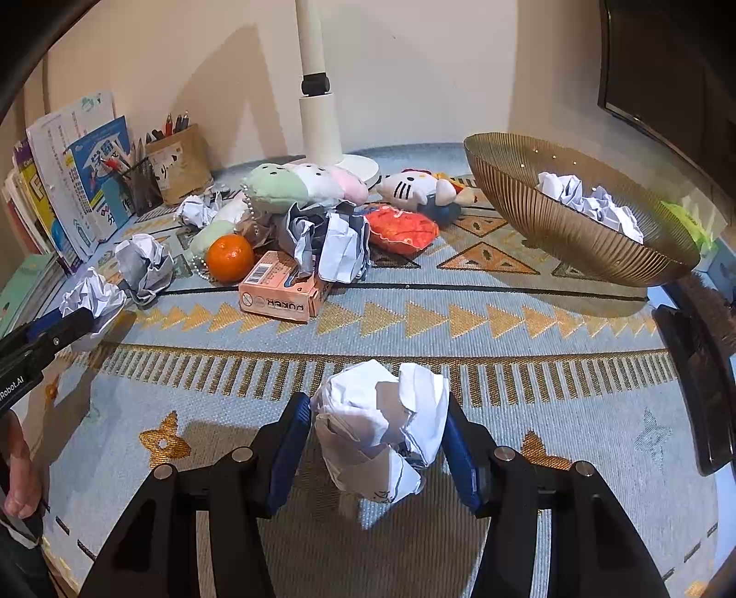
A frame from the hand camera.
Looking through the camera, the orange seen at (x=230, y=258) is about 18.7 cm away.
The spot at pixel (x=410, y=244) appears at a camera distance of 18.8 cm.
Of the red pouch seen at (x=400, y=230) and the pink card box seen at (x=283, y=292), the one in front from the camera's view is the pink card box.
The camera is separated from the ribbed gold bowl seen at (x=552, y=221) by 14.7 cm.
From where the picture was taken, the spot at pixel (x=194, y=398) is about 14.1 cm away.
